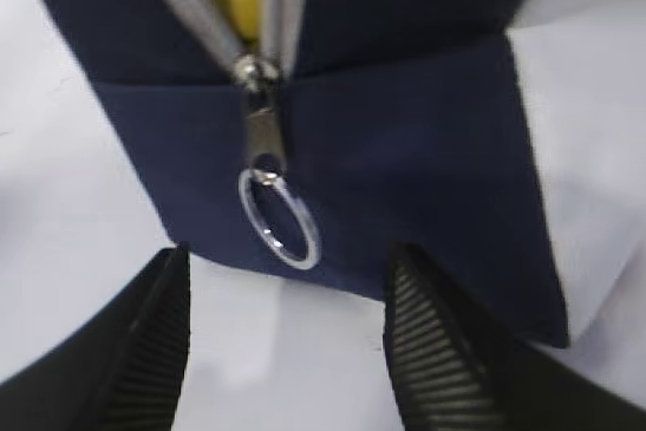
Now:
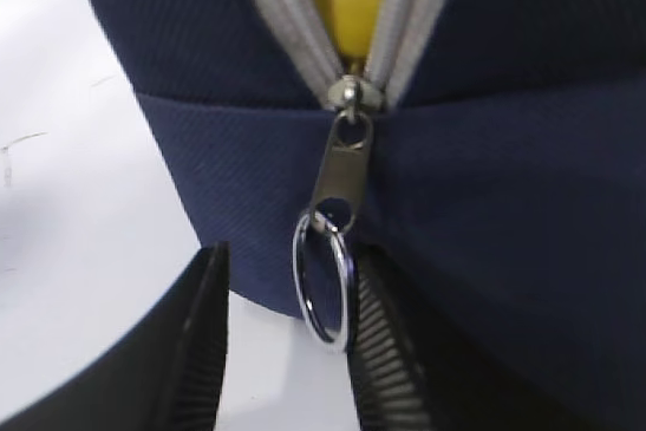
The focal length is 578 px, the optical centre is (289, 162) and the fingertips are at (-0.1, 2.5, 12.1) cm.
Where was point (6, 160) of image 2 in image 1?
out of view
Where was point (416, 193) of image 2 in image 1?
[327, 144]
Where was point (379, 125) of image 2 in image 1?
[281, 94]
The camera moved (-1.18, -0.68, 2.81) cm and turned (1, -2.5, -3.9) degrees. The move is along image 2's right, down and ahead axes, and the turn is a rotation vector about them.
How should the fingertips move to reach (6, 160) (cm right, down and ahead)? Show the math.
Same point in image 1: out of view, so can't triangulate
Estimated depth ≈ 28.2 cm
Right of the camera = (x - centre x) · depth / focal length = (6 - 289) · 28.2 / 578 = -13.8 cm
Down from the camera = (y - centre y) · depth / focal length = (160 - 162) · 28.2 / 578 = -0.1 cm
Offset = (right, down, depth) - fingertips = (-13.8, -0.1, 28.2) - (-0.1, 2.5, 12.1) = (-13.7, -2.6, 16.1) cm
Between the fingers? no
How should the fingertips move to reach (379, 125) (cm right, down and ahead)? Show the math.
Same point in image 1: (281, 94)
Lens distortion: small
Corrected for the turn = (281, 94) rotated by (-1, 2.5, 3.9) degrees = (310, 105)
Shift in x = 310 - 379 = -69 px
Pixels from centre = 310 - 289 = 21 px
Depth = (focal length · move right - pixels from centre · move ahead) / shift = (578 · (-1.18) - 21 · 2.81) / (-69) = (-682.04 - 59.01) / (-69) = -741.05 / (-69) = 10.7 cm
Right of the camera = (x - centre x) · depth / focal length = (379 - 289) · 10.7 / 578 = 1.7 cm
Down from the camera = (y - centre y) · depth / focal length = (125 - 162) · 10.7 / 578 = -0.7 cm
Offset = (right, down, depth) - fingertips = (1.7, -0.7, 10.7) - (-0.1, 2.5, 12.1) = (1.8, -3.2, -1.4) cm
Between the fingers? no
